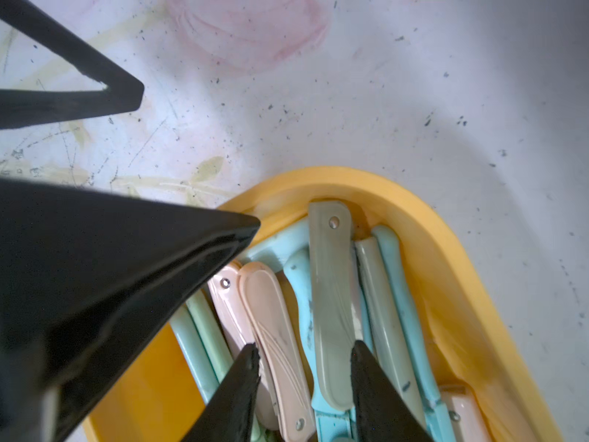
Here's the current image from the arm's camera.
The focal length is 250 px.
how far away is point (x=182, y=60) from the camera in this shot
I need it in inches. 6.3 in.
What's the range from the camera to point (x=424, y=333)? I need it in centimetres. 13.4 cm.
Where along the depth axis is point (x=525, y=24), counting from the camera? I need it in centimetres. 12.0 cm.
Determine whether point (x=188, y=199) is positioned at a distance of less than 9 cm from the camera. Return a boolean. False
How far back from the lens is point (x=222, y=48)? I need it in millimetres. 154 mm.
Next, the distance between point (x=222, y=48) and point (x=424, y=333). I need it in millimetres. 197 mm.
